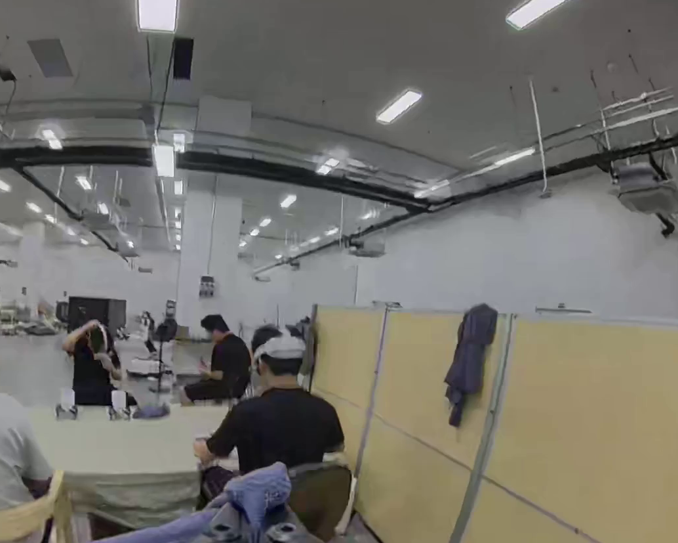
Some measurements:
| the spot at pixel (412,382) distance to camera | 188 cm |
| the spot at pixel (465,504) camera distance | 134 cm |
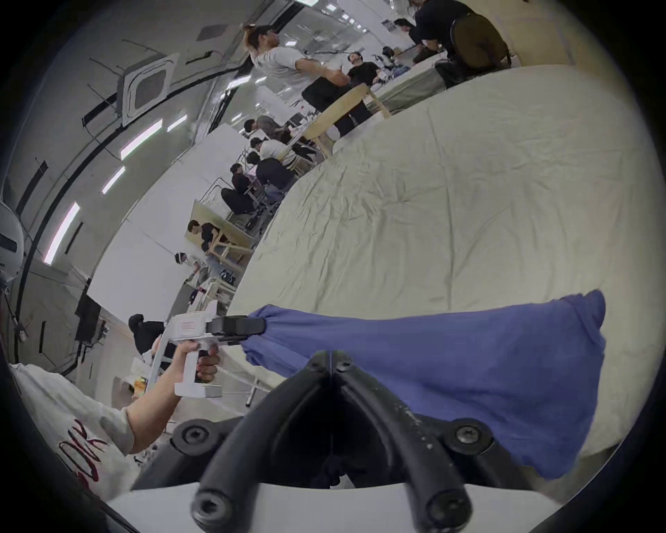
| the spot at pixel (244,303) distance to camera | 82 cm |
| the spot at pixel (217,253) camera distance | 373 cm |
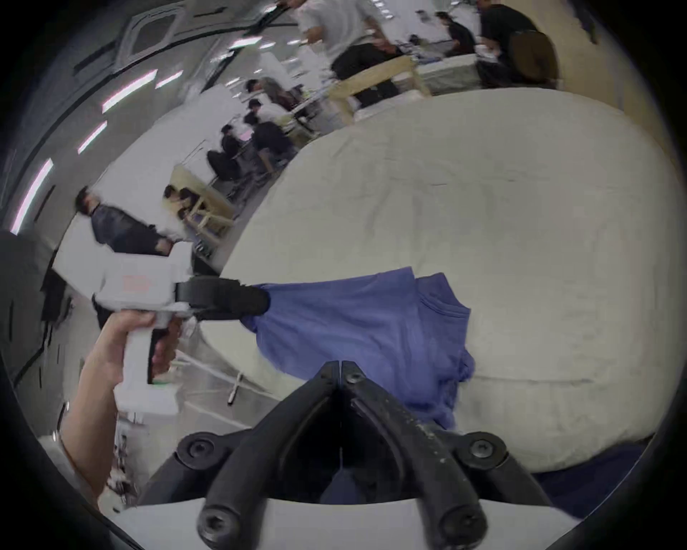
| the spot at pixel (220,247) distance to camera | 344 cm |
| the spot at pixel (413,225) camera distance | 37 cm |
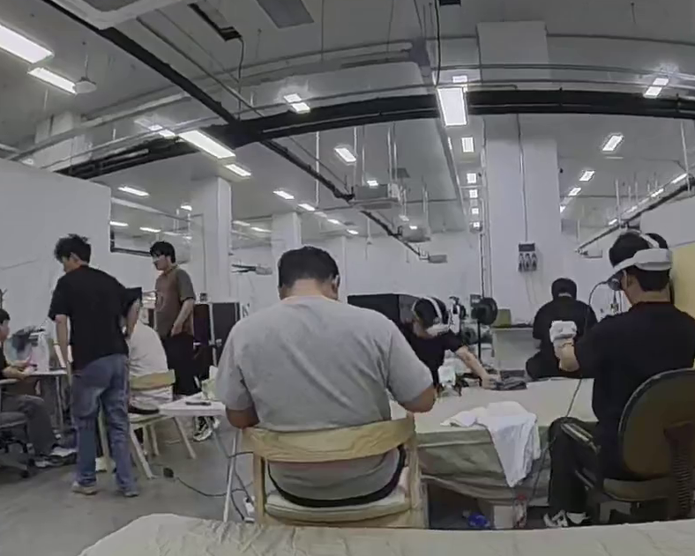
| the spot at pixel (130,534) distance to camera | 123 cm |
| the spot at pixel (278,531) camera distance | 122 cm |
